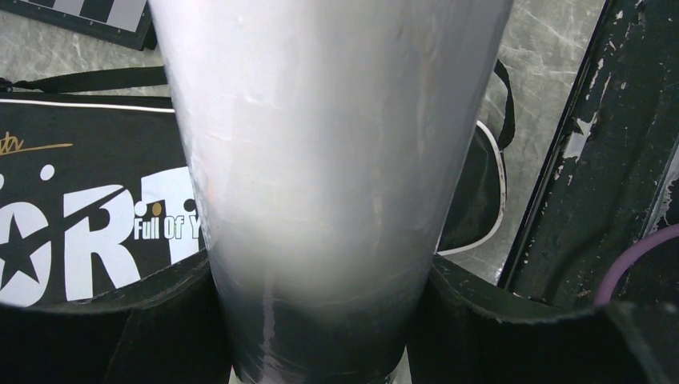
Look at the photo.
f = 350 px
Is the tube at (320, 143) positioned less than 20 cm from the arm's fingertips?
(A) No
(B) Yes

B

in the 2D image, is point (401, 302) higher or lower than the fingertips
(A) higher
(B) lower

B

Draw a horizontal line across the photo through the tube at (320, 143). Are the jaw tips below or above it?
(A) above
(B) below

B

